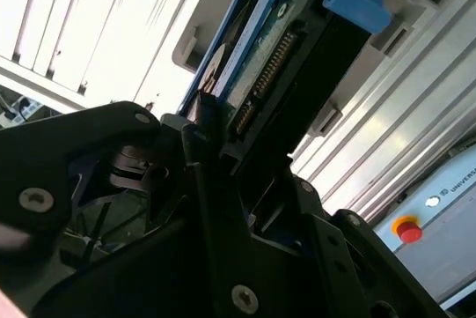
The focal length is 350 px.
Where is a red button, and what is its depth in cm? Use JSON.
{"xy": [409, 231], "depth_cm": 45.6}
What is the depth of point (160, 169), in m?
0.113
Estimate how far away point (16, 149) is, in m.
0.078
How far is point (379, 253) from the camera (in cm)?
10.6
